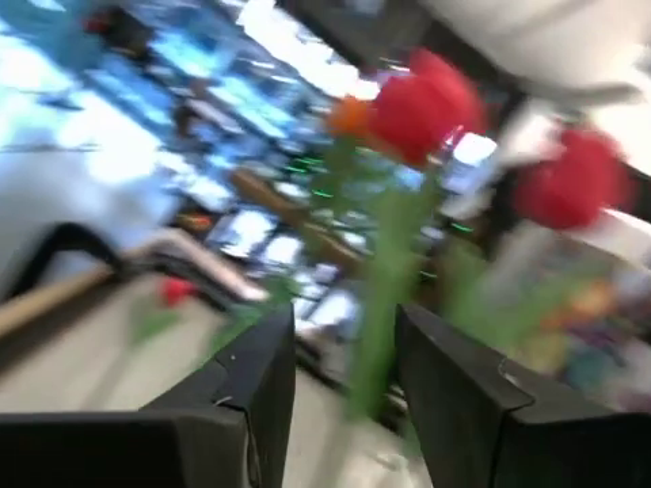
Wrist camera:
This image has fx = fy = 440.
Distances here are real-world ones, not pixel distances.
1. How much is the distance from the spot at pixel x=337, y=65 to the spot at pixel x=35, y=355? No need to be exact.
444 cm
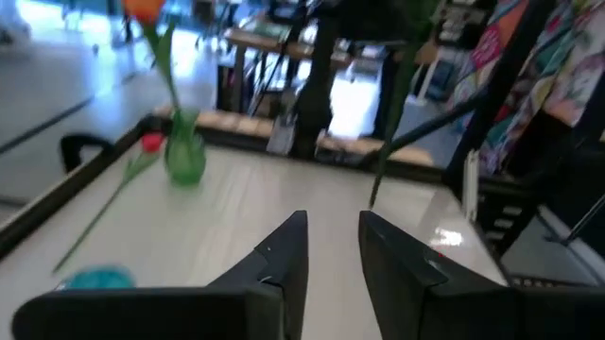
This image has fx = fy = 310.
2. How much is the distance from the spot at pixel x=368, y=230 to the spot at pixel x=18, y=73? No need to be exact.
380 cm
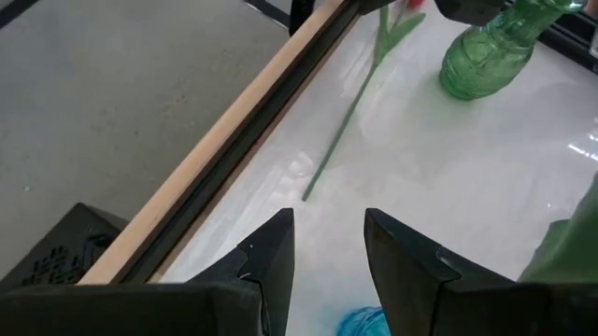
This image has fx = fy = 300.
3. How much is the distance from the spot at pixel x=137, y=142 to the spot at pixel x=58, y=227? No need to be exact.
67 cm
